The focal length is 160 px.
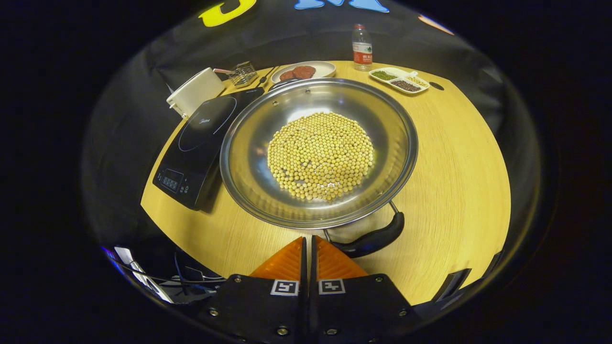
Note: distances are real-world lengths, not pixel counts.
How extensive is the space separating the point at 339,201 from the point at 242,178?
0.430 feet

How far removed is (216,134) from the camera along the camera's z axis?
0.26 meters

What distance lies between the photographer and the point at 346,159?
215 mm

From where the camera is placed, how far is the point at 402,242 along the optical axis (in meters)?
0.16

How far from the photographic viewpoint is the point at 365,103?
0.21m

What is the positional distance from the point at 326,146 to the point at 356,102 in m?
0.10

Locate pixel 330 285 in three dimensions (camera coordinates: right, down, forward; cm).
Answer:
(1.3, 6.9, 6.3)

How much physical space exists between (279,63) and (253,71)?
145mm

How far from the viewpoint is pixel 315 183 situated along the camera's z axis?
21.0cm

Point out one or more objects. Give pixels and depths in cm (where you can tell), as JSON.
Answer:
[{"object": "induction cooktop", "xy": [199, 138], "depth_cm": 26.6}, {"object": "steel pot", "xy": [248, 158], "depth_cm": 22.1}, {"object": "wooden table", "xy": [454, 158]}]

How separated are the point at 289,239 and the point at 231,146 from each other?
6.83 inches

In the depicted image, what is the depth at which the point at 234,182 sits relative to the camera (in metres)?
0.17

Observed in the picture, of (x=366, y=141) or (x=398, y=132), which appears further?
(x=366, y=141)

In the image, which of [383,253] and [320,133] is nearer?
[383,253]

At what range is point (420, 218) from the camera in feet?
0.56

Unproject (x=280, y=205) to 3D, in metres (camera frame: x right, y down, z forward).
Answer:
(-0.033, 0.043, 0.189)

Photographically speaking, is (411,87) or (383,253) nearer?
(383,253)

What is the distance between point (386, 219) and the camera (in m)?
0.18
